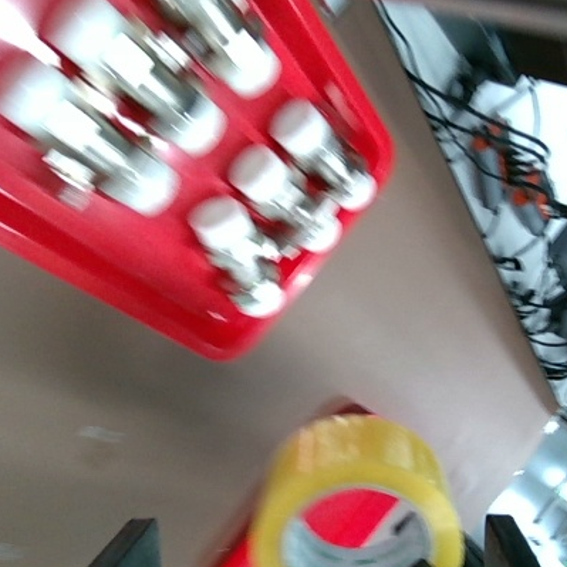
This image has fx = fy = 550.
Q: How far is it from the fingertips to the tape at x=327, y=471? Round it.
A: Measured from the fingertips, the tape at x=327, y=471 is 5 in away.
